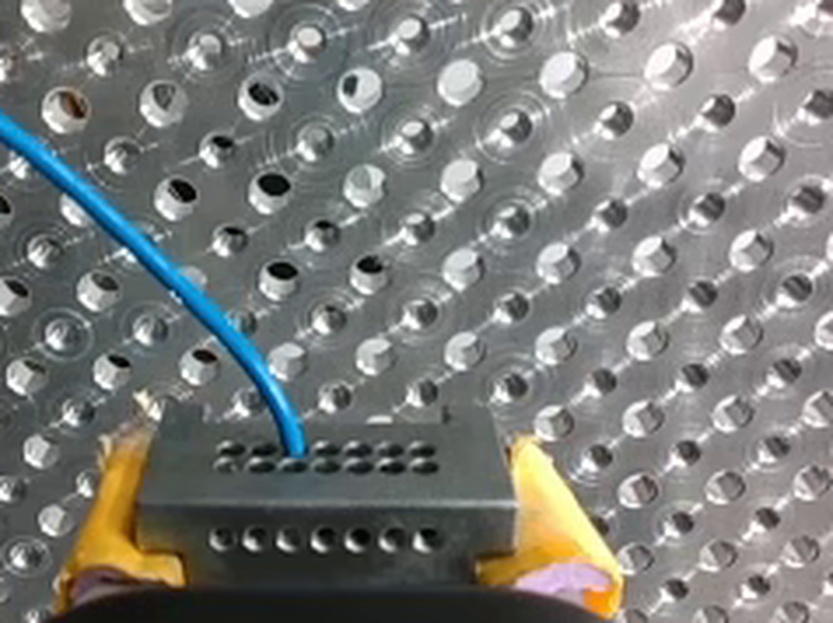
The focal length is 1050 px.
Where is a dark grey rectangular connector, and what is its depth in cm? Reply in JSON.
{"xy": [390, 509], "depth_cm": 11.3}
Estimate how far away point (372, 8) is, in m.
0.205
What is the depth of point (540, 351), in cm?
23.8
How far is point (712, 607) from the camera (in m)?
0.268
